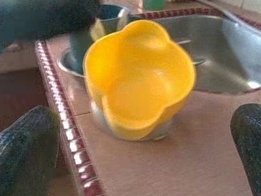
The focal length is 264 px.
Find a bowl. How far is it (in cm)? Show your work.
Pixel: (140, 86)
Edges: (88, 49), (181, 108)
Size in pixels = sqrt((181 - 88)^2 + (108 - 49)^2) = 110 px
Real size ≈ 10.4 cm
Distance from the camera = focal length * real size / size in pixels = 264 * 10.4 / 110 = 25.0 cm
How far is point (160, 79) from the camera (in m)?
0.275
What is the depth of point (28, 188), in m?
0.070
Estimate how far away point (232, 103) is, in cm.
32.0
